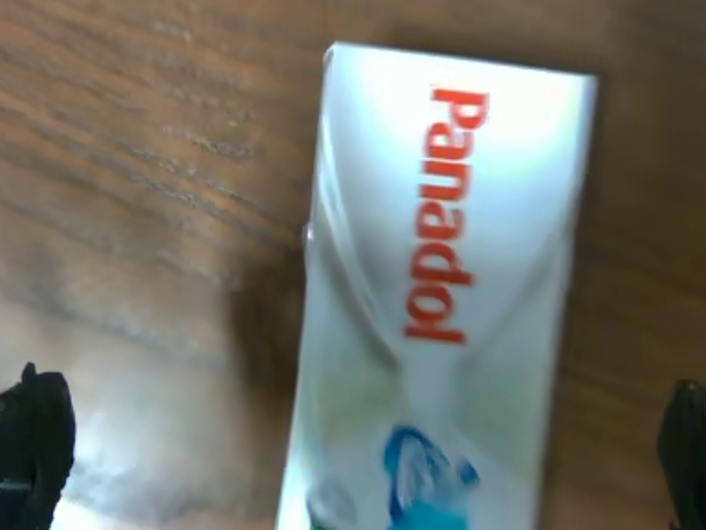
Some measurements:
Please find the distance between the white Panadol box at pixel [435, 303] and the gripper's fingertips. Answer in mm. A rough figure will do. Just the number.
=> 28
